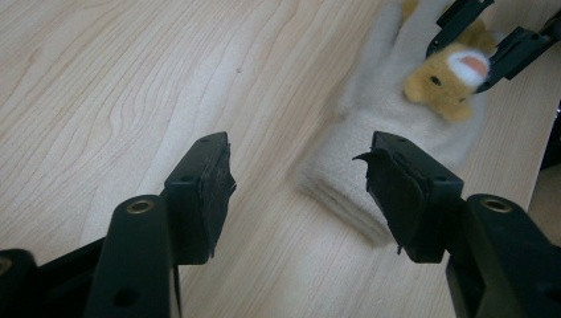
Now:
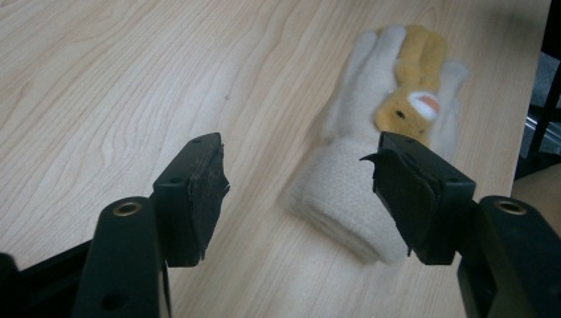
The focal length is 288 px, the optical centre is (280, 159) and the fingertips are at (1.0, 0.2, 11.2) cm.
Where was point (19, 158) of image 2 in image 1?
[28, 125]
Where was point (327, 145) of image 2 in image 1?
[340, 122]
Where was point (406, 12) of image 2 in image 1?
out of view
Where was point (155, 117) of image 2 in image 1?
[164, 88]
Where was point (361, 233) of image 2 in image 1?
[372, 211]
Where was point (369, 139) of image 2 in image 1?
[387, 113]
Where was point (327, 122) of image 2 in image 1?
[343, 98]
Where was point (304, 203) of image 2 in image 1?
[315, 179]
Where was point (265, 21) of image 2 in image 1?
out of view
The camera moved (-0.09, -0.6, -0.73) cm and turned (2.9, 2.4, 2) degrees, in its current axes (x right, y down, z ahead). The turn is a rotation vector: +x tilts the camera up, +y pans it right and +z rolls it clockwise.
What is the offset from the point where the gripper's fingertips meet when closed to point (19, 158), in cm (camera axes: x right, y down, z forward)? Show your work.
In image 1: (28, 125)
Lens distortion: small
Corrected for the turn = (28, 125) rotated by (-2.9, -2.4, -2) degrees = (6, 148)
Disparity in x = 6 - 19 = -13 px
Pixels from centre = 6 - 280 = -274 px
Depth = (focal length * move right - pixels from centre * move ahead) / disparity = (288 * (-0.09) - (-274) * (-0.73)) / (-13) = (-25.92 - 200.02) / (-13) = -225.94 / (-13) = 17.4 cm
Right of the camera: about -16.0 cm
Down from the camera: about -0.1 cm
From the fingertips = (right, down, depth) - fingertips = (-16.0, -0.1, 17.4) - (1.0, 0.2, 11.2) = (-17.0, -0.3, 6.2) cm
If I closed now, would that point be between the fingertips? no
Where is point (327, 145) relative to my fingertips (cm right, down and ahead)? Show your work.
In image 1: (340, 122)
Lens distortion: small, but the point shifts too little to triangulate reliably
Depth: about 19.4 cm
Right of the camera = (x - centre x) * depth / focal length = (327 - 280) * 19.4 / 288 = 3.2 cm
Down from the camera = (y - centre y) * depth / focal length = (145 - 159) * 19.4 / 288 = -0.9 cm
From the fingertips = (right, down, depth) - fingertips = (3.2, -0.9, 19.4) - (1.0, 0.2, 11.2) = (2.2, -1.1, 8.2) cm
If I closed now, would that point be between the fingertips? no
